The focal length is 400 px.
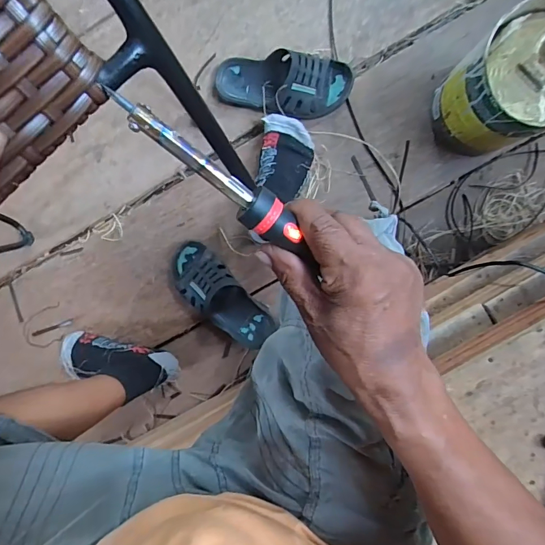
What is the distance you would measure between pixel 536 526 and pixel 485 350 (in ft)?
0.792

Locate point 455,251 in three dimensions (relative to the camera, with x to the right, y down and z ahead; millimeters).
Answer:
(350, -41, 764)

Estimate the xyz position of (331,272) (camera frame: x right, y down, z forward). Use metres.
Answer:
(0.033, 0.000, 0.220)

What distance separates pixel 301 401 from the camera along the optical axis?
0.358 m

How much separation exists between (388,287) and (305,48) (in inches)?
26.72

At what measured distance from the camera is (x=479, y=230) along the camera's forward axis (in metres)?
0.757

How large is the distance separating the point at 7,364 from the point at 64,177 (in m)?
0.401

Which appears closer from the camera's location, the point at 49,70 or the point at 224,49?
the point at 49,70

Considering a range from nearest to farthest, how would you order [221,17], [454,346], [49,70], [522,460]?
[49,70] < [522,460] < [454,346] < [221,17]

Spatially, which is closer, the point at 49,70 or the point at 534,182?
the point at 49,70

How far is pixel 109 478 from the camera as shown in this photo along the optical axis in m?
0.412

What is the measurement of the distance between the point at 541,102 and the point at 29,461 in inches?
30.19

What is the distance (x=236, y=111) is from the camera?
75.2cm

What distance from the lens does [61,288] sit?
0.802 meters

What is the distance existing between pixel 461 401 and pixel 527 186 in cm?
49.1

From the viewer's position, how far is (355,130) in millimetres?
733

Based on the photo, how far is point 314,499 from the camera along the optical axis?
0.340m

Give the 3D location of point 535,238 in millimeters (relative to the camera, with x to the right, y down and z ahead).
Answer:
(369, -47, 559)

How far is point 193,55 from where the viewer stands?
0.740 meters

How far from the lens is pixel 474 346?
1.602 feet

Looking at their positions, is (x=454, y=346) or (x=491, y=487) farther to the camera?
(x=454, y=346)

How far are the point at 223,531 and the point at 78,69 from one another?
317 millimetres

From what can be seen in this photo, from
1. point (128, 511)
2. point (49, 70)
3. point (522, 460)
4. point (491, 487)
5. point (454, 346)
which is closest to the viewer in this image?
point (49, 70)
